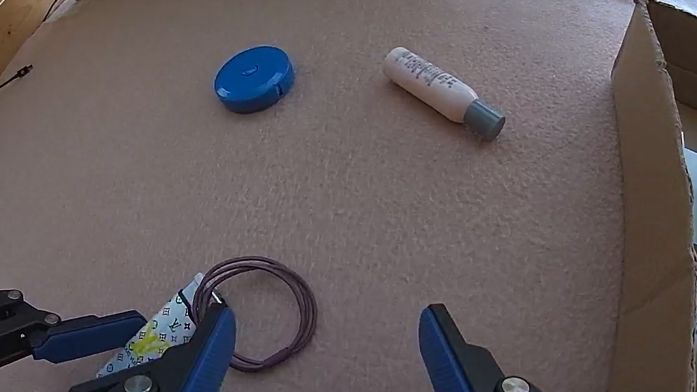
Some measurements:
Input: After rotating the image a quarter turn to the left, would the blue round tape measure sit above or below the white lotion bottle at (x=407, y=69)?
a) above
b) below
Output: b)
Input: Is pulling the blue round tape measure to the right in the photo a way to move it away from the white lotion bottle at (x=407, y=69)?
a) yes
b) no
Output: b)
